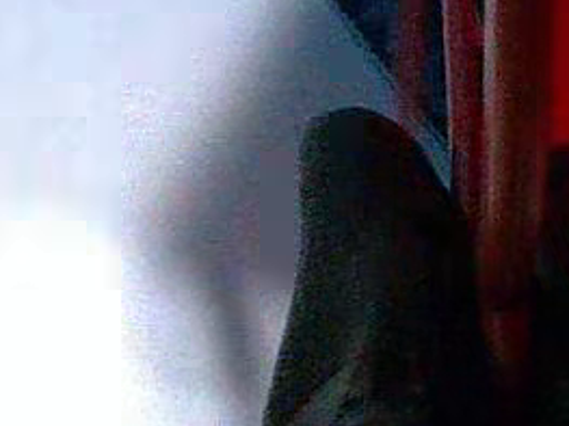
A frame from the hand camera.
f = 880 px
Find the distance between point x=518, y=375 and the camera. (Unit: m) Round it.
0.07 m or so.
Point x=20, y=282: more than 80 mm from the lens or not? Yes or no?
Yes.
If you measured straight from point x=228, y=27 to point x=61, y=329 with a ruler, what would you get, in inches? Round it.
About 3 in.
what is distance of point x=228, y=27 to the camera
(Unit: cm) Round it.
It's roughly 21 cm from the lens.
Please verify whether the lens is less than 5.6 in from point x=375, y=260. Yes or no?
Yes.
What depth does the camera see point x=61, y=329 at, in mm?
Somewhere near 176 mm.
